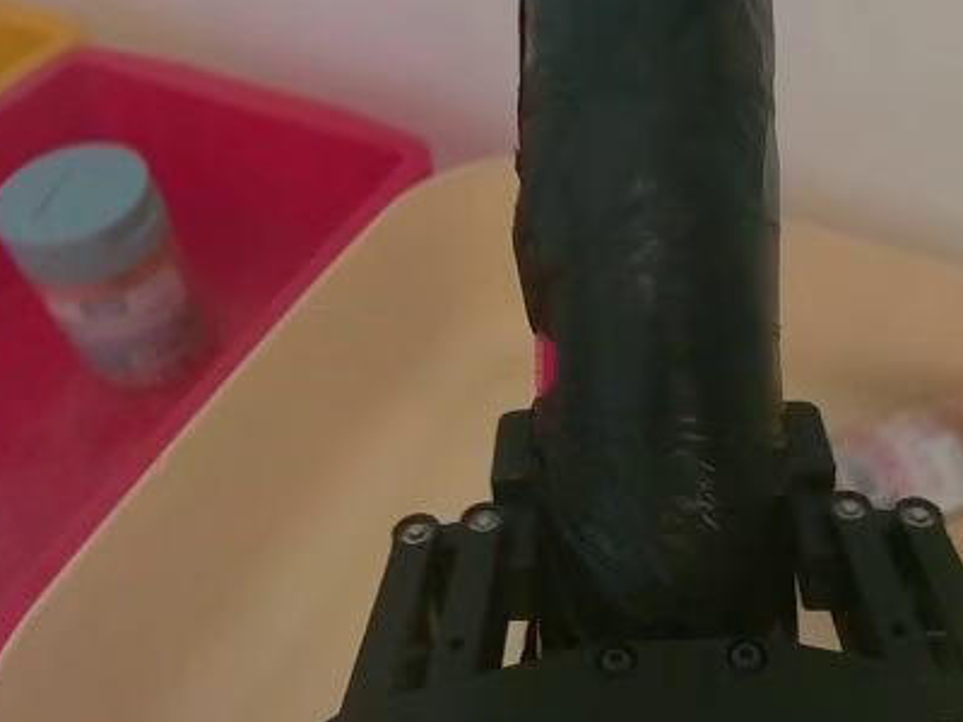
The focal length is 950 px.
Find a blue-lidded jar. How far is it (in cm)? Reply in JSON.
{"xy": [80, 217], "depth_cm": 29.9}
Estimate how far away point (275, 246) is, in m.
0.396
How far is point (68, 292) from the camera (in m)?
0.309
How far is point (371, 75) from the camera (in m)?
0.413
